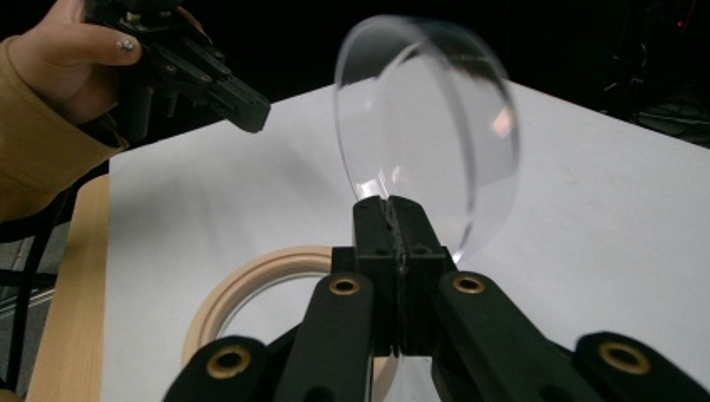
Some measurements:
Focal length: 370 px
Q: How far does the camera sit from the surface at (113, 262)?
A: About 12.1 in.
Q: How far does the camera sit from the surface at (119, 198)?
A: About 15.0 in.
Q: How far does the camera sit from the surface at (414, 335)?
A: About 3.0 in.
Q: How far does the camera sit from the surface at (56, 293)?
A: About 11.9 in.
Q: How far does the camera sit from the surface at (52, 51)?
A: About 9.1 in.
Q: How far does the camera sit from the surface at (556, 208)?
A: About 11.4 in.
